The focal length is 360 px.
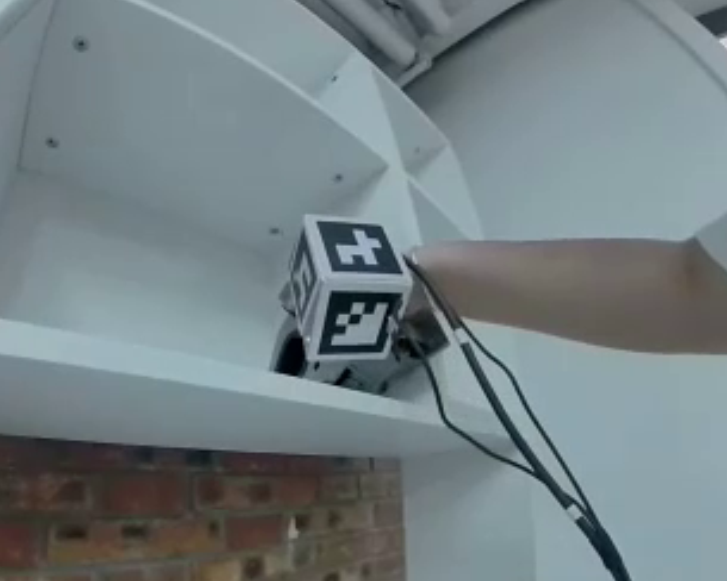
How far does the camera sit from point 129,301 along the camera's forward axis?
1.235 feet

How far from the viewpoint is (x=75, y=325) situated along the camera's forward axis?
0.313m

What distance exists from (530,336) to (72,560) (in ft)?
3.325

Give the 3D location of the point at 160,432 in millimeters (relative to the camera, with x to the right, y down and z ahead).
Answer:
(-172, 114, 257)

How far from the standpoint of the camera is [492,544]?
487 millimetres

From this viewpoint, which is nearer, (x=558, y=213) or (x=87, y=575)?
(x=87, y=575)

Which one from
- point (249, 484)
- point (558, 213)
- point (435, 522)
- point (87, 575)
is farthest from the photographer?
point (558, 213)

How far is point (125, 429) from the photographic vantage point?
0.233 metres

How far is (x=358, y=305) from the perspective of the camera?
23.8 cm

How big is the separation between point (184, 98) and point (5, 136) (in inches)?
6.90

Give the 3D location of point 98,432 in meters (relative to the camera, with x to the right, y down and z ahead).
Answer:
(-0.223, 0.108, 0.235)

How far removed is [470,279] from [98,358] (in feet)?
0.809

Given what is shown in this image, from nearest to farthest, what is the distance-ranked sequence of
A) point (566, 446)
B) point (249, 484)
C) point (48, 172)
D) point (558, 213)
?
point (48, 172), point (249, 484), point (566, 446), point (558, 213)

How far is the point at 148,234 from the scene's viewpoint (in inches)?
17.09

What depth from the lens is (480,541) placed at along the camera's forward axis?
1.636 feet

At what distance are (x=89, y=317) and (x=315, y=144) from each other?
324mm

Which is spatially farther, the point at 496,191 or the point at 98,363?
the point at 496,191

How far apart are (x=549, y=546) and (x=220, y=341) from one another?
0.629 m

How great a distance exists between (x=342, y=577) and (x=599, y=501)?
59.1 centimetres

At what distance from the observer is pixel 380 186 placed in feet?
1.576

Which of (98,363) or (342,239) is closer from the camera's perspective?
(98,363)

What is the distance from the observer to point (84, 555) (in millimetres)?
244

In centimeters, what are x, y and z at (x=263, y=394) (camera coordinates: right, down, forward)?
(-5.3, 5.4, 18.1)
